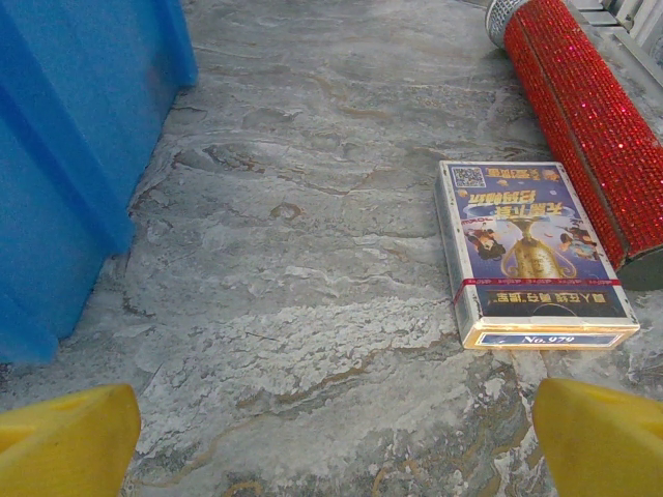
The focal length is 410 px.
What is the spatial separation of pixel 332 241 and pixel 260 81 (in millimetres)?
146

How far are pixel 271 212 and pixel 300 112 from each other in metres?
0.08

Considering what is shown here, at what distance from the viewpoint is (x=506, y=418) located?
142mm

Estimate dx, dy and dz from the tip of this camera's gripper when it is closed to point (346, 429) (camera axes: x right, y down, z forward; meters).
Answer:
(0.004, 0.028, 0.047)

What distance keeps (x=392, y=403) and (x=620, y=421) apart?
86 millimetres

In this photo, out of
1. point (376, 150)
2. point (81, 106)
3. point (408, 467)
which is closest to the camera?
point (408, 467)

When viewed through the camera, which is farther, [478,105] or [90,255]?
[478,105]

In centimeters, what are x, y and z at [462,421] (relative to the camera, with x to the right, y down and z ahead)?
(4.6, 6.1, 14.2)

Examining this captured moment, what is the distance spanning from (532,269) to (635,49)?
31.0 cm

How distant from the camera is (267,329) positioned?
163mm

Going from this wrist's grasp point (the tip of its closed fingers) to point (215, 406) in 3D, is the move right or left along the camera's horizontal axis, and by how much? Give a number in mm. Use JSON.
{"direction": "left", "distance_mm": 43}

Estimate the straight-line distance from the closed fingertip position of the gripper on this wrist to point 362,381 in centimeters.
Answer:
6.0

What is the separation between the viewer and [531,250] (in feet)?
0.54

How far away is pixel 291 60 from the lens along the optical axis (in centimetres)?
28.8

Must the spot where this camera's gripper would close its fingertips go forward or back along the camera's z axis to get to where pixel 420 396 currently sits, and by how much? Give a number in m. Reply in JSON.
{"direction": "forward", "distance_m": 0.054}

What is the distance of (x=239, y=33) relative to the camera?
1.025 feet

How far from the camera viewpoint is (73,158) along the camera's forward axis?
143mm

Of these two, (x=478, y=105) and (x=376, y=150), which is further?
(x=478, y=105)

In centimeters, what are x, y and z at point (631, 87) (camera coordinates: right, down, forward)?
(19.9, -10.8, 26.6)

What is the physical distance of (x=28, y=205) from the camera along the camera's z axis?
0.13 meters

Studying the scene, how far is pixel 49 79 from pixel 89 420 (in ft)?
0.38

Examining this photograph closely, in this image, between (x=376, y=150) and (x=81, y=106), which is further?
(x=376, y=150)

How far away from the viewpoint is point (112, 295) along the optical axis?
17.3 cm

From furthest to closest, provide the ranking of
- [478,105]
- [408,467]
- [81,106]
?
[478,105]
[81,106]
[408,467]

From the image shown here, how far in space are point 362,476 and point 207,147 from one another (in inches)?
7.28

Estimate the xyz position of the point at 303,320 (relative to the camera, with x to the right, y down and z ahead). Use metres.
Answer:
(-0.012, 0.029, 0.166)

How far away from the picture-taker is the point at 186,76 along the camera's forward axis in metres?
0.26
